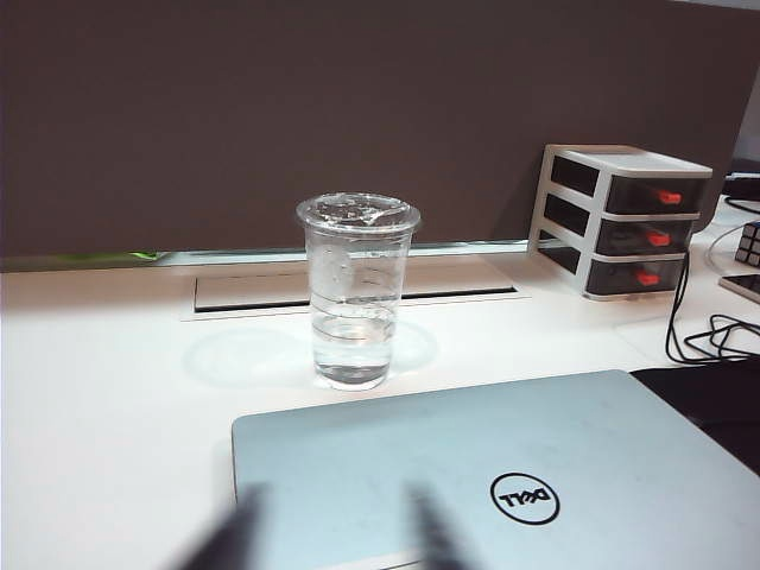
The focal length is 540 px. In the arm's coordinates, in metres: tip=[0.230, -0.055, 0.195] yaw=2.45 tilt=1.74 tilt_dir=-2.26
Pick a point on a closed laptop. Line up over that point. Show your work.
Closed laptop: pixel (511, 476)
Going straight down, the gripper lands: below the picture
Offset right in the picture: about 0.088 m
Offset up in the picture: about 0.200 m
Picture right, in the arm's axes = (cos(yaw), sin(yaw)) = (cos(2.45), sin(2.45)) = (-0.770, 0.638)
Picture up, in the arm's axes = (-sin(yaw), cos(yaw)) = (-0.638, -0.770)
Move = offset right * picture right + offset up * picture up = 0.088 * (-0.770, 0.638) + 0.200 * (-0.638, -0.770) = (-0.195, -0.098) m
Goal = tip + move = (0.230, -0.055) + (-0.195, -0.098) = (0.035, -0.153) m
Distance to move = sqrt((-0.195)^2 + (-0.098)^2) = 0.218 m
Lined up before the move (within 0.02 m)? 0.218 >= 0.02, so no
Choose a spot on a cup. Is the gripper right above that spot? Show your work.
Cup: pixel (358, 291)
Going straight down, the gripper lands: below the picture
Offset right in the picture: about -0.015 m
Offset up in the picture: about 0.300 m
Picture right, in the arm's axes = (cos(yaw), sin(yaw)) = (cos(2.45), sin(2.45)) = (-0.770, 0.638)
Picture up, in the arm's axes = (-sin(yaw), cos(yaw)) = (-0.638, -0.770)
Move = offset right * picture right + offset up * picture up = -0.015 * (-0.770, 0.638) + 0.300 * (-0.638, -0.770) = (-0.180, -0.241) m
Goal = tip + move = (0.230, -0.055) + (-0.180, -0.241) = (0.050, -0.296) m
Distance to move = sqrt((-0.180)^2 + (-0.241)^2) = 0.301 m
Lined up (within 0.02 m)? 0.301 >= 0.02, so no
